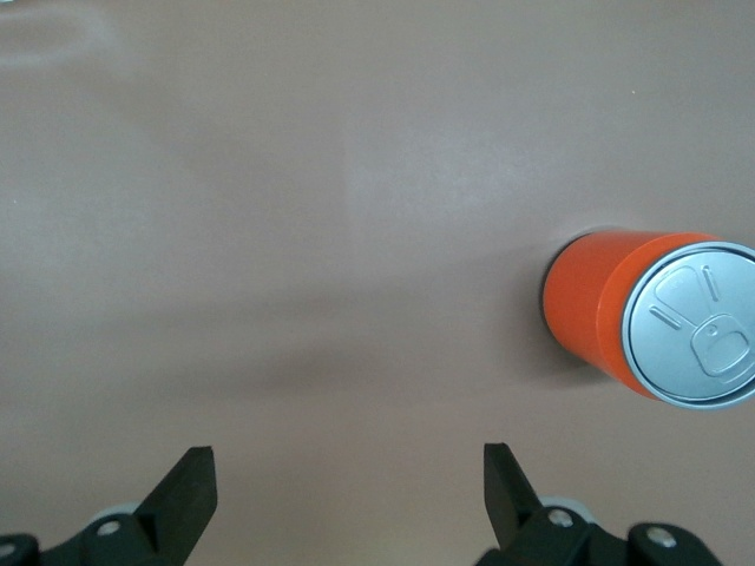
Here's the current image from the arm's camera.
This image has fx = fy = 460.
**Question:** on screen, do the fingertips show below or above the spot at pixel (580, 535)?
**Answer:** above

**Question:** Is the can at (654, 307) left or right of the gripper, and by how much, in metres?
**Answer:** right by 0.274 m

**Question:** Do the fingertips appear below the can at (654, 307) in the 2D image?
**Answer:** yes

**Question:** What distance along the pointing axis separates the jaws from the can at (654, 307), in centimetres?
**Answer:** about 26.7 cm

